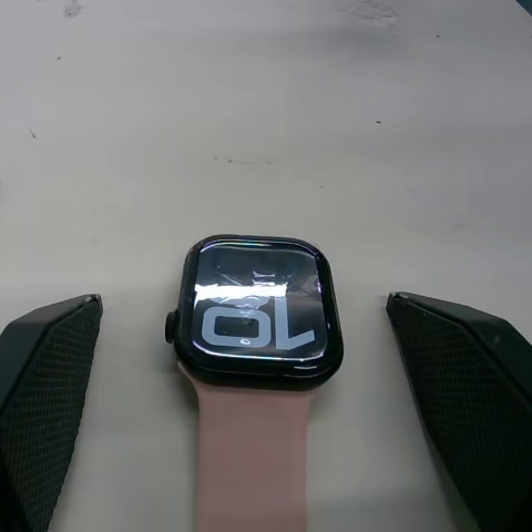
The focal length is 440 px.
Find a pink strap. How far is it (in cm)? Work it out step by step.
Location: (252, 429)
Edges: (200, 448), (306, 448)
Apparent span = 306 - 200 = 106 px
Actual span ≈ 2.0 cm
Distance from the camera = focal length · actual span / apparent span = 440 · 2.0 / 106 = 8.3 cm
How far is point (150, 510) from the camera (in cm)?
7.8
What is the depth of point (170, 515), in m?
0.077
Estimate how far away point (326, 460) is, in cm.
8.3
